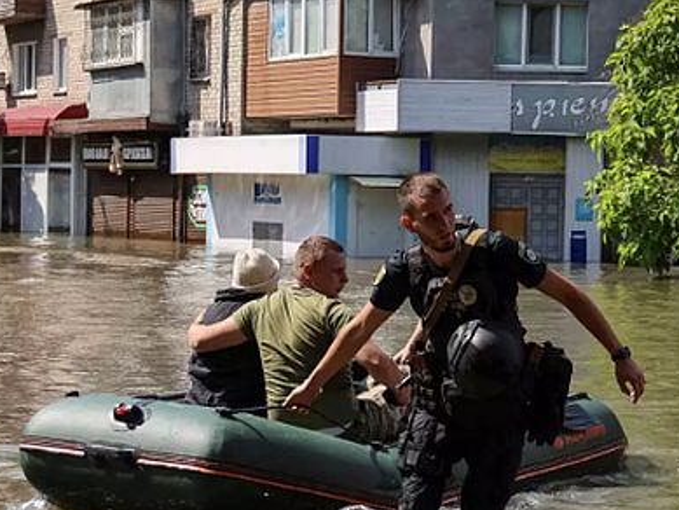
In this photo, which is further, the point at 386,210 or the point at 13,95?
the point at 13,95

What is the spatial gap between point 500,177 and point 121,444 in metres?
26.5

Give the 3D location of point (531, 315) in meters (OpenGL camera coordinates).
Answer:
(2.45, -0.77, -21.37)

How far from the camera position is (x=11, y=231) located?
1904 inches

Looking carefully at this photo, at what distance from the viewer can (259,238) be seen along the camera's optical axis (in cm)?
3773

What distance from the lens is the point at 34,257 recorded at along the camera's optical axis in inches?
1300

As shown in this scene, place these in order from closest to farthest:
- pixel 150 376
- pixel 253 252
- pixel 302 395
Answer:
pixel 302 395 < pixel 253 252 < pixel 150 376

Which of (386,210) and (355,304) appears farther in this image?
(386,210)

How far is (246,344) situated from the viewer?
870 cm

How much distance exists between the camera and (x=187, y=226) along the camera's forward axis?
134 ft

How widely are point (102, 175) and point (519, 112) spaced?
1523cm

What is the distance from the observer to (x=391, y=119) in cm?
3331

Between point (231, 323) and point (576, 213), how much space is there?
83.3 feet

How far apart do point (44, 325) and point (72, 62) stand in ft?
89.2

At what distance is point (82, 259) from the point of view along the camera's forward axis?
3258 centimetres

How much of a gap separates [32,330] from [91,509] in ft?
33.5

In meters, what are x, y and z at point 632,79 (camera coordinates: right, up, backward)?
(4.52, 2.70, -25.68)

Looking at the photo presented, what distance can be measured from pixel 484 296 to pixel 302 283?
1754 millimetres

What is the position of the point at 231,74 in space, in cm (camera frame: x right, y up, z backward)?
(-248, 414, -3819)

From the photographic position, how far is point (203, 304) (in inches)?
889

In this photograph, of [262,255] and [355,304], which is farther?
[355,304]

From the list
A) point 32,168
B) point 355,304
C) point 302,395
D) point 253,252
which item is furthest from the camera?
point 32,168
